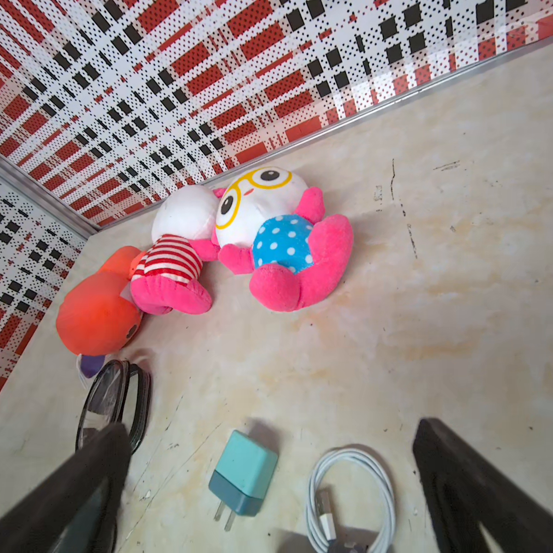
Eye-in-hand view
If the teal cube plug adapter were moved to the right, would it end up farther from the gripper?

Nope

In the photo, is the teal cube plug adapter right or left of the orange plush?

right

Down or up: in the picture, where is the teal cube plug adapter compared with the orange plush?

down

